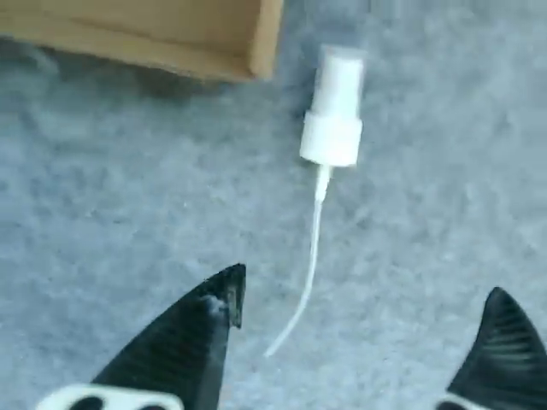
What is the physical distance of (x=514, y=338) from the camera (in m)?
0.089

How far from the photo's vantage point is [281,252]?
0.617 ft

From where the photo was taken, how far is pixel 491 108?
6.11 inches

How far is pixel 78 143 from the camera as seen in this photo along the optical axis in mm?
169

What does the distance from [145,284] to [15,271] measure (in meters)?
0.067

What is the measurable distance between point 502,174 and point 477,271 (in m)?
0.050

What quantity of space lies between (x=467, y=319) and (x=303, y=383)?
0.322 ft

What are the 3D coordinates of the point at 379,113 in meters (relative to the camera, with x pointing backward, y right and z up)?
(-0.158, 0.040, 0.038)

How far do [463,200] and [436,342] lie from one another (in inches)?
3.32

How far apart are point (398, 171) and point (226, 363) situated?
14.4 cm

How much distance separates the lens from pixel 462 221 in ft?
0.579

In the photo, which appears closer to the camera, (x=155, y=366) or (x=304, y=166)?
(x=155, y=366)

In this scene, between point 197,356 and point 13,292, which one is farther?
point 13,292

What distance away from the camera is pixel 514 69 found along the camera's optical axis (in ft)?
0.489

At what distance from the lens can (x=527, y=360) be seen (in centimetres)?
8.4

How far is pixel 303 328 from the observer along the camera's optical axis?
208 millimetres

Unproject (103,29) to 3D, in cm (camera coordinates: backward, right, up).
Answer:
(-14.6, -6.8, 6.7)

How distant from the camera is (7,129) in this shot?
0.550 ft

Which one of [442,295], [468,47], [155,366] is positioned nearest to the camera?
[155,366]

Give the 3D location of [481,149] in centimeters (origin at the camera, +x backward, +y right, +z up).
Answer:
(-16.2, 8.3, 2.3)

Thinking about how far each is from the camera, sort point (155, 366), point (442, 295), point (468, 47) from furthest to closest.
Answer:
point (442, 295), point (468, 47), point (155, 366)

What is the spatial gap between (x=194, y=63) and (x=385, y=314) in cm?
15.2

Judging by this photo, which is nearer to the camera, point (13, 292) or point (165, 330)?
point (165, 330)
